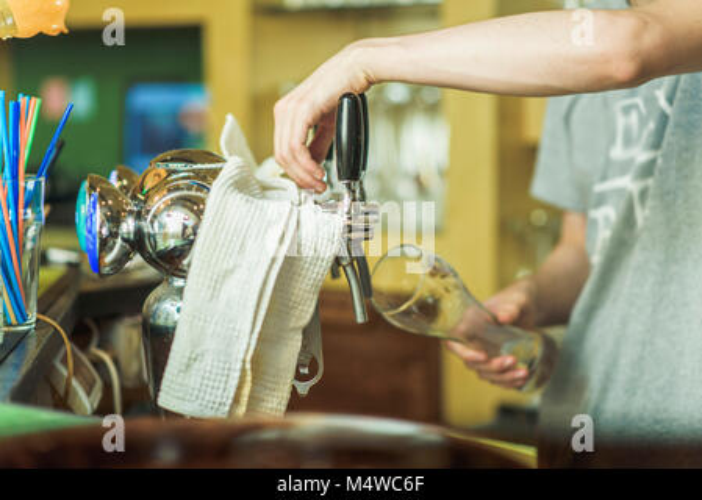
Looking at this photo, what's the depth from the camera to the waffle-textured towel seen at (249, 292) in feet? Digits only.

4.1

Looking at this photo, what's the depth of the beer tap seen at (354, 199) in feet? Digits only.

4.3

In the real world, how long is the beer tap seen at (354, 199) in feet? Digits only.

0.8

